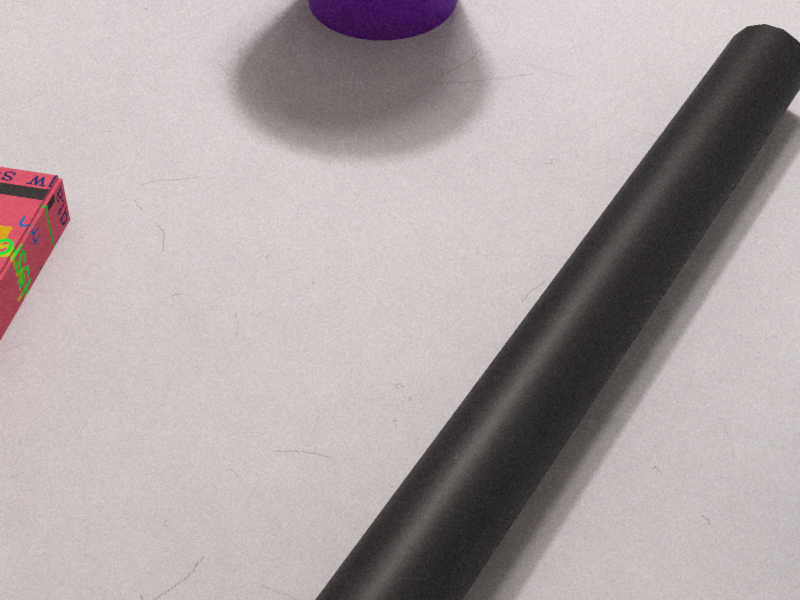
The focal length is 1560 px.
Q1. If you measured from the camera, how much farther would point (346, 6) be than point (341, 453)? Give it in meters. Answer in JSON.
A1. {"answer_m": 0.113}

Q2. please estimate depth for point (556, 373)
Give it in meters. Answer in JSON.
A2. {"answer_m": 0.356}

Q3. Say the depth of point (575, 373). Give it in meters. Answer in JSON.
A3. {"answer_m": 0.359}

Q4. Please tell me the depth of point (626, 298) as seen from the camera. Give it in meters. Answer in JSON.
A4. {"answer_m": 0.376}

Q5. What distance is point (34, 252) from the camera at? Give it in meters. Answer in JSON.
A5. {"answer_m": 0.410}

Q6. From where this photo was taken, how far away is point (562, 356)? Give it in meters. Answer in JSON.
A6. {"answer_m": 0.359}

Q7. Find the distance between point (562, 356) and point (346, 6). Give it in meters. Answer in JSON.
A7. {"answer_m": 0.171}

